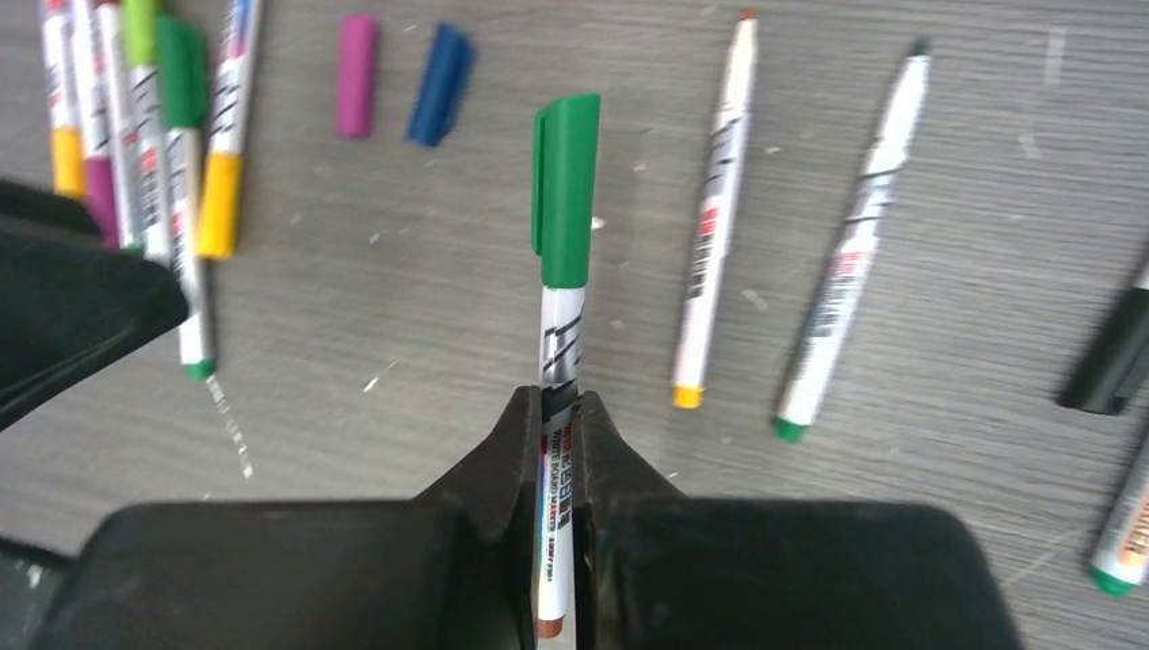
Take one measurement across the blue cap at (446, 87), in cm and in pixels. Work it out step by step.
True size ≈ 1.5 cm
Edges: (423, 81), (464, 93)
Size in the image = √((464 - 423)² + (93 - 81)²) = 43 px
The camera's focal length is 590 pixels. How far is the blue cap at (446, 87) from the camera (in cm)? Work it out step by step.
Depth = focal length × true size / size in the image = 590 × 1.5 / 43 = 20.6 cm
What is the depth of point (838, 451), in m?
0.203
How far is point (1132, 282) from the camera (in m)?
0.180
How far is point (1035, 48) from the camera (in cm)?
17.7
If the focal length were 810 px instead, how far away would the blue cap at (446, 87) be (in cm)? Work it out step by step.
Depth = focal length × true size / size in the image = 810 × 1.5 / 43 = 28.3 cm
